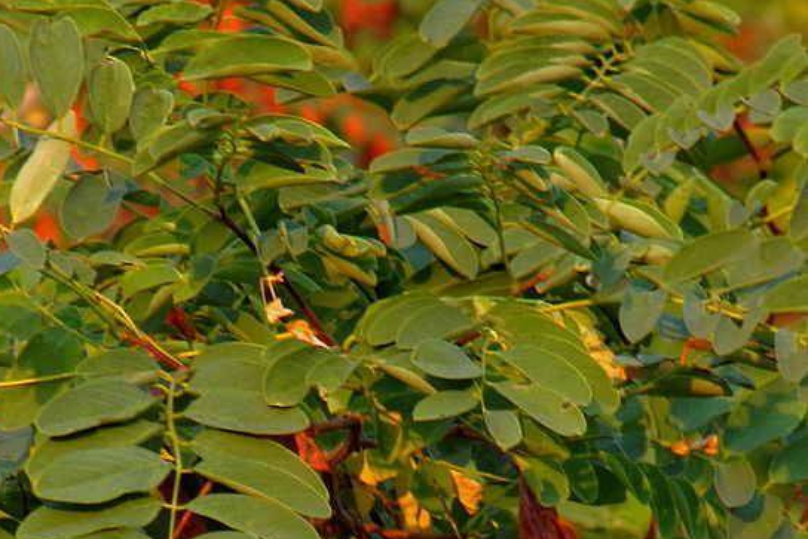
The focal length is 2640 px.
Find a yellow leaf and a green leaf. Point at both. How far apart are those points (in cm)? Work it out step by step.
Yellow leaf: pixel (43, 168), depth ≈ 81.7 cm
Green leaf: pixel (86, 518), depth ≈ 74.9 cm
Gap across the image ≈ 11.0 cm
Depth gap = 81.7 − 74.9 = 6.8 cm
Distance = √(gap across the image² + depth gap²) = √(11.0² + 6.8²) = 12.9 cm
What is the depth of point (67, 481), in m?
0.742
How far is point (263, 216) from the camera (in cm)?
85.2
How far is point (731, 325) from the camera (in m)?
0.814
